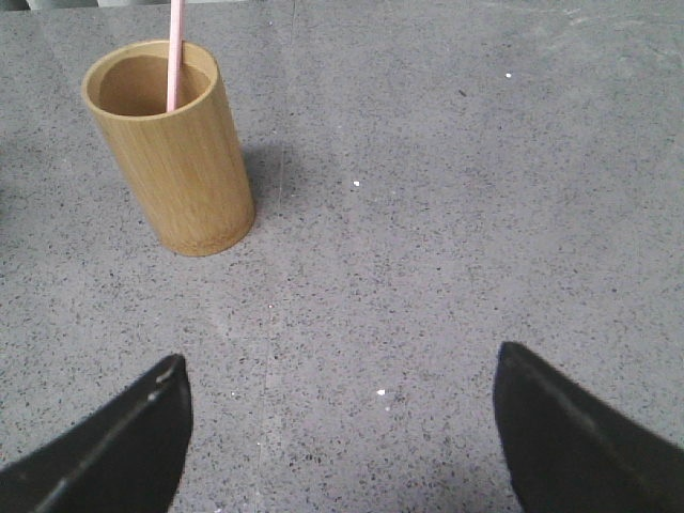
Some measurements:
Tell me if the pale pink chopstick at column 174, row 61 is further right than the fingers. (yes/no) No.
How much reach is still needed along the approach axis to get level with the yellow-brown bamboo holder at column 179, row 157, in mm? 214 mm.
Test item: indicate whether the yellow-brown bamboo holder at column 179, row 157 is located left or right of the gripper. Left.
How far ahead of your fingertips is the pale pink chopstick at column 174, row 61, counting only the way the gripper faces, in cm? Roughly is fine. 25 cm.
